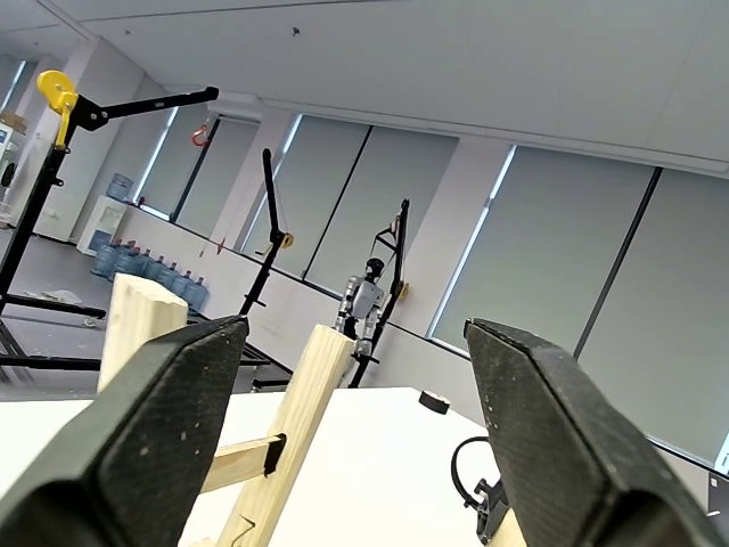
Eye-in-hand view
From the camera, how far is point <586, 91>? That's 6.3ft.
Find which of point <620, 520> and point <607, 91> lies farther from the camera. I'd go with point <607, 91>.
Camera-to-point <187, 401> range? It's roughly 0.2ft from the lens.
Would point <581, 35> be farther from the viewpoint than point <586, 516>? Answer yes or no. Yes.
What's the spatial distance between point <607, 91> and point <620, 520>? Roughly 8.1ft.
